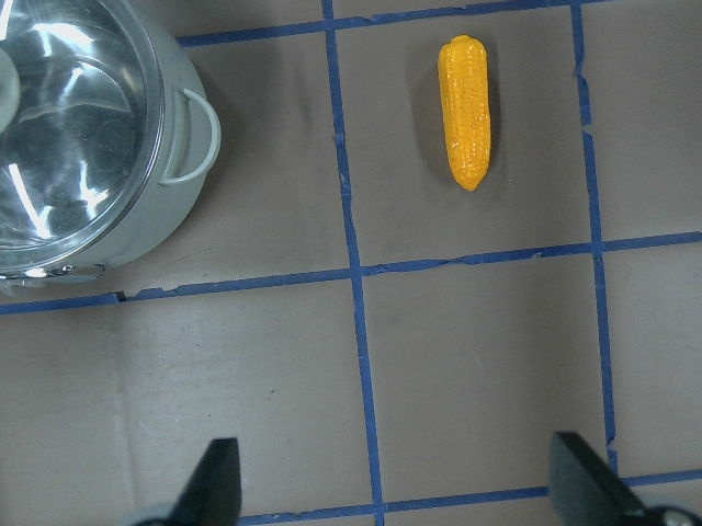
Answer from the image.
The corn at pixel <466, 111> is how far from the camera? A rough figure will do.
Approximately 46 cm.
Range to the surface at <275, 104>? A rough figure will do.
Approximately 49 cm.
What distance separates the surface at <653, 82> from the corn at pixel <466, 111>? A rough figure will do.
They're about 19 cm apart.
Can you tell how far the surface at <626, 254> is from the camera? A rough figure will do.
50 cm or so.
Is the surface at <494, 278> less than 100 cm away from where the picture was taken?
yep
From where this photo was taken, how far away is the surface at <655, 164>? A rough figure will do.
I'd say 49 cm.
